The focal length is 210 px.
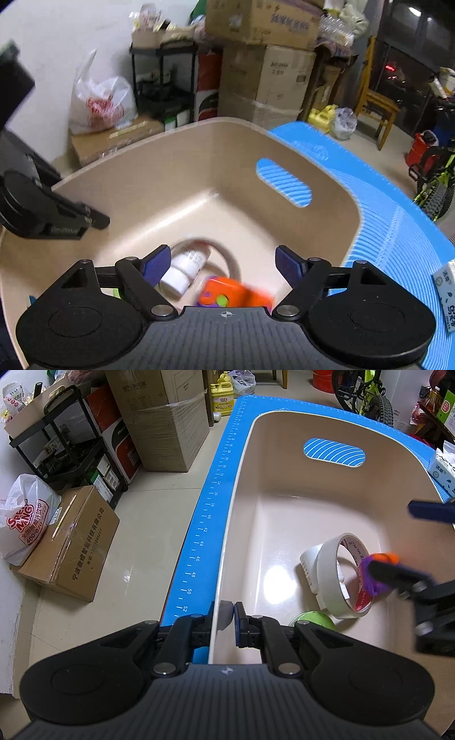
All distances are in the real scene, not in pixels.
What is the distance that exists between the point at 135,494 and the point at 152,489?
0.288 feet

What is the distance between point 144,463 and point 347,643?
1106 mm

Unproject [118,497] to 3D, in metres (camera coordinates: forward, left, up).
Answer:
(0.911, 0.531, 0.285)

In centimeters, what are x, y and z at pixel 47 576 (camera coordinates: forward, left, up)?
(49.8, 57.8, -6.5)

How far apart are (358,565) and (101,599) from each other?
0.817 m

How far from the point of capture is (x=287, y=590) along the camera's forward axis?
0.217m

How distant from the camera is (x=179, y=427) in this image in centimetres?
75.4

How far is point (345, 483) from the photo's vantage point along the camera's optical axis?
238mm

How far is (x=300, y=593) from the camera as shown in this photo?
0.213 m

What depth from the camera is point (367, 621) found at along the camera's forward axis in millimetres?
189

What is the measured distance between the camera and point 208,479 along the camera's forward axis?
0.972ft

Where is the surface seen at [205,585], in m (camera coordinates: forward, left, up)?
(0.228, 0.024, -0.032)

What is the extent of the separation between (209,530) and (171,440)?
2.434ft

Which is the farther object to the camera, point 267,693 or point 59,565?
point 59,565

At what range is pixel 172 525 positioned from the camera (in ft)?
2.725

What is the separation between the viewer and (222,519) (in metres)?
0.263

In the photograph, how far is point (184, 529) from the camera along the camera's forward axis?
0.820 meters

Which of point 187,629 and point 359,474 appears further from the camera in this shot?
point 359,474

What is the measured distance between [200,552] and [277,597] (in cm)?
10.0

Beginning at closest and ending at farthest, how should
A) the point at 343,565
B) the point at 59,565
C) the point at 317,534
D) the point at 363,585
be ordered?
the point at 363,585, the point at 343,565, the point at 317,534, the point at 59,565

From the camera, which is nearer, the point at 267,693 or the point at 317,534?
the point at 267,693

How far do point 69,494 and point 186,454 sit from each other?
559mm

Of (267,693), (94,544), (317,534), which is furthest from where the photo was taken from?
(94,544)
